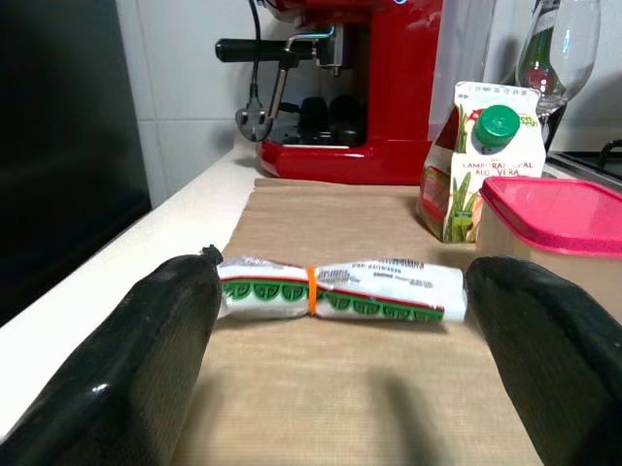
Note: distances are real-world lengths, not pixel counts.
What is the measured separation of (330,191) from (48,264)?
28.9 cm

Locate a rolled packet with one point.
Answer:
[334, 290]

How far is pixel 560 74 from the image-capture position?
0.44m

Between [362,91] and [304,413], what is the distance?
363mm

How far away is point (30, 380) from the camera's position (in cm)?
16.7

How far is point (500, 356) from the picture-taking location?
87 millimetres

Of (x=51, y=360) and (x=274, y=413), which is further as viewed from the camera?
(x=51, y=360)

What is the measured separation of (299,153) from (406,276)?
268 millimetres

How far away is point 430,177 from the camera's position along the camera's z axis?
0.992ft

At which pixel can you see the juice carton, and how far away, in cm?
(469,161), 26.8 cm

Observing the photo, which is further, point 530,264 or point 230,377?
point 230,377

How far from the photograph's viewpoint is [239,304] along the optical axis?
174 mm

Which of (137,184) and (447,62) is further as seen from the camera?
(137,184)

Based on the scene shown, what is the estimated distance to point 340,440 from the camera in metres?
0.14

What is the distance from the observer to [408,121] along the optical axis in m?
0.40

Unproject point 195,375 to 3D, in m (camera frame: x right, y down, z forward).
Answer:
(-0.027, 0.031, 0.087)

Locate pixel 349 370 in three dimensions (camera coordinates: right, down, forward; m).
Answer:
(0.014, 0.057, 0.163)

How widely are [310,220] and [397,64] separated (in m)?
0.19

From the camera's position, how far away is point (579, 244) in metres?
0.14
